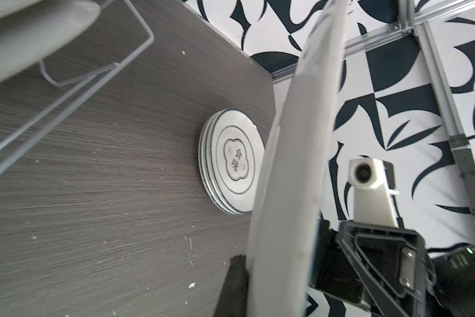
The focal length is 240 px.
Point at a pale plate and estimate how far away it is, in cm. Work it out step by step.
Position in the image: (236, 140)
Endpoints: (226, 200), (243, 113)
Span in pixels = √((243 − 226)² + (200 − 113)²) = 89 px
True span ≈ 19.2 cm
Depth = focal length × true span / span in pixels = 240 × 19.2 / 89 = 51.8 cm
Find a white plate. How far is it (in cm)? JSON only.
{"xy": [26, 30], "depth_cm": 12.9}
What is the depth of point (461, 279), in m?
0.222
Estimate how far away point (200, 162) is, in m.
0.426
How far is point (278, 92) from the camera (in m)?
0.825
